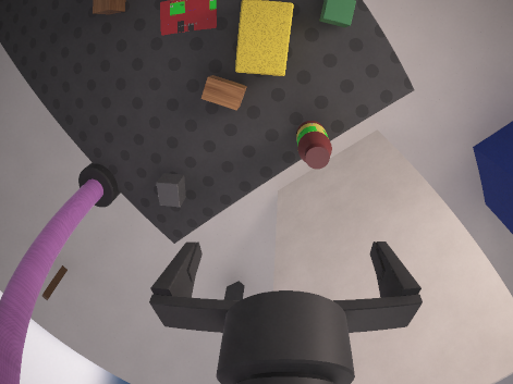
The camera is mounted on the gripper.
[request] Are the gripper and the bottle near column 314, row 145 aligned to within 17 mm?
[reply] No
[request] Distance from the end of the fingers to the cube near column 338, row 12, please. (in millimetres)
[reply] 300
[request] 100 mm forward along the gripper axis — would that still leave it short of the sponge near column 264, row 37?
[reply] Yes
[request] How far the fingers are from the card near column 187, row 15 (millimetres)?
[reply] 355
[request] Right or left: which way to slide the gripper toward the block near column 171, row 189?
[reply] left
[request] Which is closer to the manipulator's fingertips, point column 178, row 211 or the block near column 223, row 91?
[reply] block near column 223, row 91
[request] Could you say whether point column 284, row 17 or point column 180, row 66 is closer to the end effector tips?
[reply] point column 284, row 17
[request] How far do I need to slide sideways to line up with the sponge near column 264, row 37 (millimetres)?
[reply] left by 28
